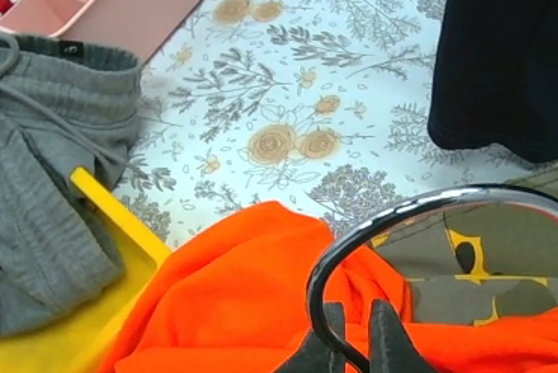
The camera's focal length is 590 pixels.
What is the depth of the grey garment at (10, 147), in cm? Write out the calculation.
Actual size ≈ 21.7 cm
Edge pixels: (0, 333), (16, 38)
Size in pixels = √((16 − 0)² + (333 − 38)²) = 295 px
Distance = focal length × actual size ÷ size in pixels = 590 × 21.7 ÷ 295 = 43.4 cm
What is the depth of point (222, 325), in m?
0.331
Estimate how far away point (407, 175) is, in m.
0.427
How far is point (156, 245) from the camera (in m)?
0.374
